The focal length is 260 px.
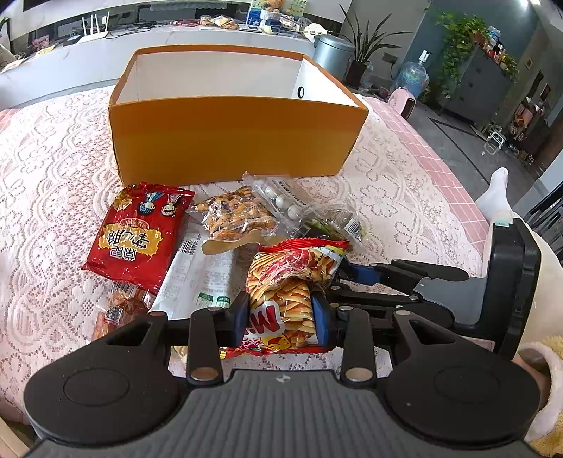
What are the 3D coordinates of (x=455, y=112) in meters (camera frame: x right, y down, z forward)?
(2.011, -1.433, 2.338)

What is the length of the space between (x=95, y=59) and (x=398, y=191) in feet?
5.853

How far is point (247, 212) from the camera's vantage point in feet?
0.790

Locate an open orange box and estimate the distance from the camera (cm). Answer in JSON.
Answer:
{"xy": [232, 137], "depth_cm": 26.5}

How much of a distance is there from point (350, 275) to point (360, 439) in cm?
21.8

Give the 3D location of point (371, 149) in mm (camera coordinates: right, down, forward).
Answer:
(168, -164, 464)

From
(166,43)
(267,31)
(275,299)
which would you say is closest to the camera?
(275,299)

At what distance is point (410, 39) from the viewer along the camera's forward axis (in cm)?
173.6

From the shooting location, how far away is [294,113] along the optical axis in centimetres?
26.3

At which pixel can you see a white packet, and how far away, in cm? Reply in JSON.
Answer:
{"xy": [201, 275], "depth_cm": 20.9}

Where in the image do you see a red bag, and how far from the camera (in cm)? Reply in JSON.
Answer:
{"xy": [137, 233], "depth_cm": 22.0}

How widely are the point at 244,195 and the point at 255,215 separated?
0.028 m

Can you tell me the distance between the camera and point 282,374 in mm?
63

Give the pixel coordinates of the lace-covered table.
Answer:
[53, 176]

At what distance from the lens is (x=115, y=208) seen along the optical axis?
0.229 m

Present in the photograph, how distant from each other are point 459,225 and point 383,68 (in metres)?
2.347

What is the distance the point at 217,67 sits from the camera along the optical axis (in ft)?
1.203

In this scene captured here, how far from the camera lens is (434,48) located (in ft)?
5.819

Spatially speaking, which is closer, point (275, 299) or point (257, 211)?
point (275, 299)

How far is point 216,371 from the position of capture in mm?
63

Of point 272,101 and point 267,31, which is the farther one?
point 267,31
